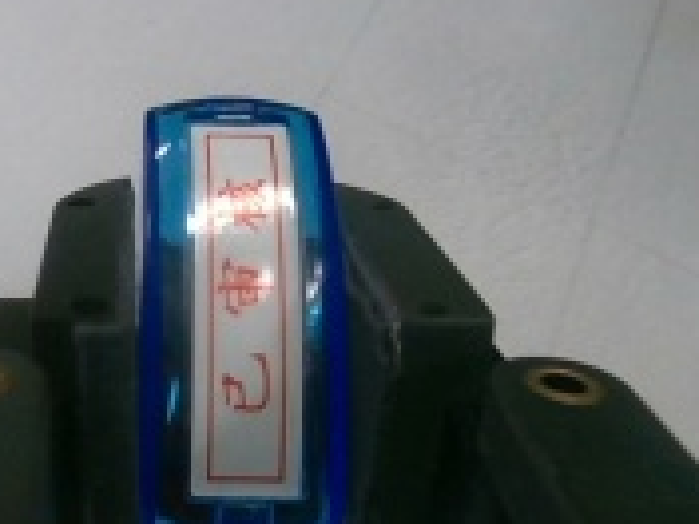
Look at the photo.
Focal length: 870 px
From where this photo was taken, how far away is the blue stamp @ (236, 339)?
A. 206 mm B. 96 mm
B.
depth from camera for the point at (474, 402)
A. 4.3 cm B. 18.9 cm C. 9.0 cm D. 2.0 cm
C.
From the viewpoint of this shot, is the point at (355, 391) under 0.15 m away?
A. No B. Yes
B.
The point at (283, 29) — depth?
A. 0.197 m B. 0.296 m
B.
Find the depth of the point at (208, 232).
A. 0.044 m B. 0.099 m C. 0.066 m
B.
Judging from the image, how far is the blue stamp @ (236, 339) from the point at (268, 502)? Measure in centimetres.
1.9 cm
